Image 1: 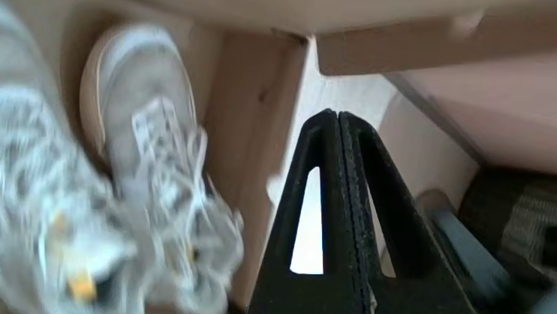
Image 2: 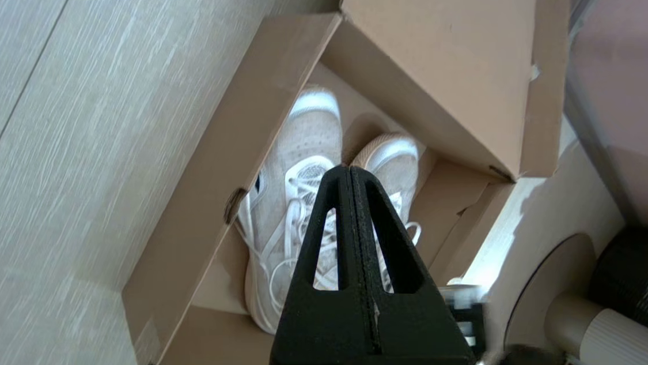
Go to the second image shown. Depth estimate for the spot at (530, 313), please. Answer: Relative to the camera, the spot at (530, 313) sits at a depth of 852mm.
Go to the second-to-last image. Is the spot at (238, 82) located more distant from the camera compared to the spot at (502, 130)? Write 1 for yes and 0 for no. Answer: 0
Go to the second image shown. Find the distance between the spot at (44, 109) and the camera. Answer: The spot at (44, 109) is at a depth of 265mm.
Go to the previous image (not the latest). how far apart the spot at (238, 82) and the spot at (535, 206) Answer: Straight-line distance, the spot at (238, 82) to the spot at (535, 206): 821mm.
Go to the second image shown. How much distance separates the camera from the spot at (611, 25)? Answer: Relative to the camera, the spot at (611, 25) sits at a depth of 491mm.
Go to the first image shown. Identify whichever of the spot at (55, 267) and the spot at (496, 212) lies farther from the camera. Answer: Between the spot at (55, 267) and the spot at (496, 212), the one lying at greater depth is the spot at (496, 212).
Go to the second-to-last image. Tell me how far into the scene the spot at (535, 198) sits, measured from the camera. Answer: Seen from the camera, the spot at (535, 198) lies at a depth of 1037mm.
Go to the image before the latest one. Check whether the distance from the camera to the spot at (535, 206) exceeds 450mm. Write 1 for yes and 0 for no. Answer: 1
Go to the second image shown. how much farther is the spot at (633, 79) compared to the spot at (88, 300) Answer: Along the optical axis, the spot at (633, 79) lies beyond the spot at (88, 300) by 177mm.
